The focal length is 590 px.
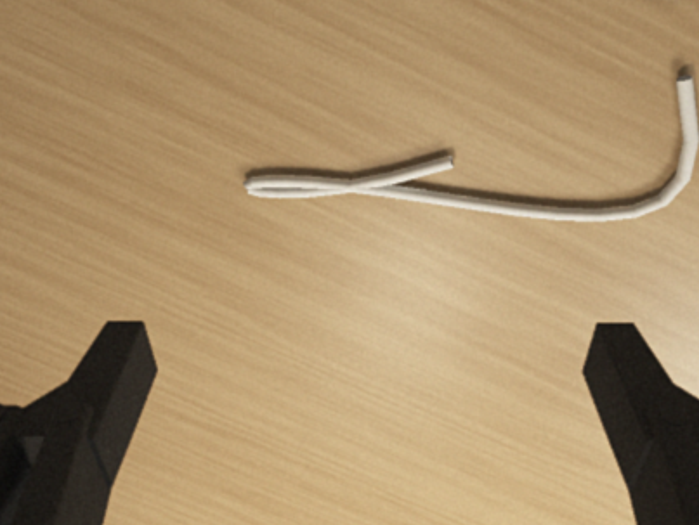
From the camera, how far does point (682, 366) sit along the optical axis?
0.246 metres

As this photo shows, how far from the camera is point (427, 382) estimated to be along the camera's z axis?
28.1cm

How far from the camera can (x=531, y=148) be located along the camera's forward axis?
0.204m

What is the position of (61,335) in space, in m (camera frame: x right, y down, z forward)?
(-0.148, 0.037, 0.314)

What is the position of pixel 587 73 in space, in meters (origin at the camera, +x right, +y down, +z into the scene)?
(0.077, -0.061, 0.185)

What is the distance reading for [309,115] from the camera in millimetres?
213

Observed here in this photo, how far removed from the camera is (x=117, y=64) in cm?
21.7

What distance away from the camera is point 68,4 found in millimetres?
207

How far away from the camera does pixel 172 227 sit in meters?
0.257

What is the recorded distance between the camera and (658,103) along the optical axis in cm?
18.6

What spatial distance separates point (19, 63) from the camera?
0.225 metres
